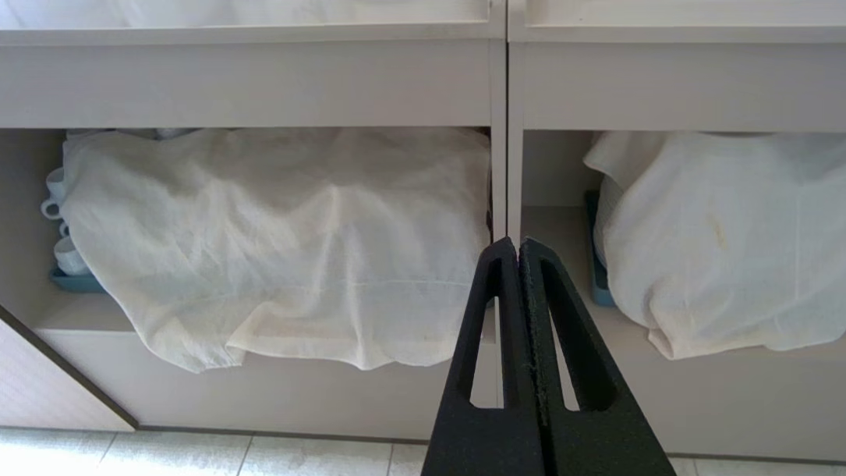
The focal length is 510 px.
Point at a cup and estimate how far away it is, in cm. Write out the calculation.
Location: (73, 266)
Edge pixels: (58, 242), (78, 275)
Size in pixels = sqrt((78 - 58)^2 + (275 - 242)^2) = 39 px
Actual size: about 6.5 cm
Depth = focal length * actual size / size in pixels = 510 * 6.5 / 39 = 85.0 cm
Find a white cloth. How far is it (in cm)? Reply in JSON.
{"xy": [281, 243], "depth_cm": 77.7}
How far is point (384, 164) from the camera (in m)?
0.771
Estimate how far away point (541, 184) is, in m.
0.977
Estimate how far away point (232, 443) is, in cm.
112.0
